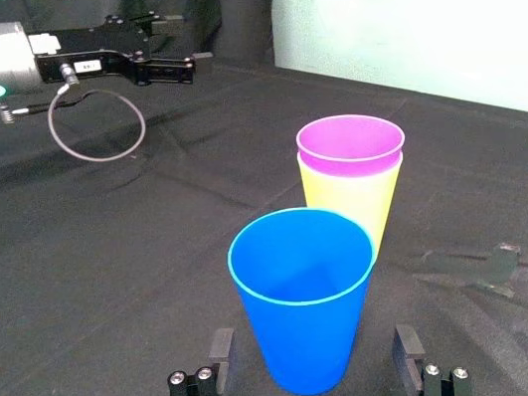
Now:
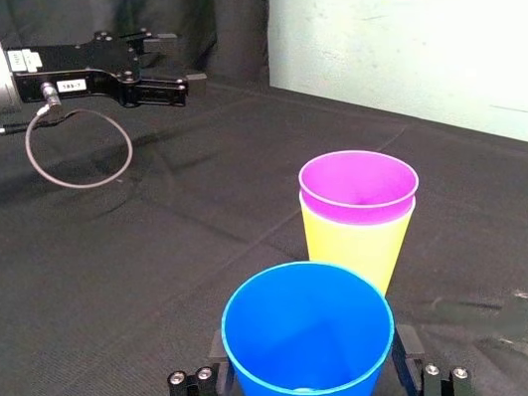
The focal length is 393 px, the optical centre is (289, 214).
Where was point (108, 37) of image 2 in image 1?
[119, 20]
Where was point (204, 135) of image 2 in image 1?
[211, 114]
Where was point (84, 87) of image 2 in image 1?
[99, 67]
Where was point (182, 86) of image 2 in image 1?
[189, 64]
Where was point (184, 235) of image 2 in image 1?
[195, 203]
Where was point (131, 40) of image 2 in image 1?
[140, 22]
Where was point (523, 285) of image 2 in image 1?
[509, 239]
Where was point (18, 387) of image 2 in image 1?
[54, 330]
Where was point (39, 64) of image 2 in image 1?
[57, 46]
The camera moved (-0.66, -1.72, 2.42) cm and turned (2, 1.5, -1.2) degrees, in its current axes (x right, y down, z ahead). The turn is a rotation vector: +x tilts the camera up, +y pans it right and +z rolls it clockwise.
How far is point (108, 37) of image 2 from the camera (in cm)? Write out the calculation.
Match in image 1: (119, 20)
Lens distortion: small
With the camera's turn undone = (119, 20) rotated by (-2, -1.5, 1.2) degrees = (114, 31)
Disparity in x = 114 - 108 = 6 px, too small to triangulate
Estimated depth ≈ 35.5 cm
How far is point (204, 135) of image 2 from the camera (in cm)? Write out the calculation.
Match in image 1: (211, 114)
Lens distortion: small
With the camera's turn undone = (211, 114) rotated by (-2, -1.5, 1.2) degrees = (203, 126)
Disparity in y = 126 - 135 = -9 px, too small to triangulate
Estimated depth ≈ 50.7 cm
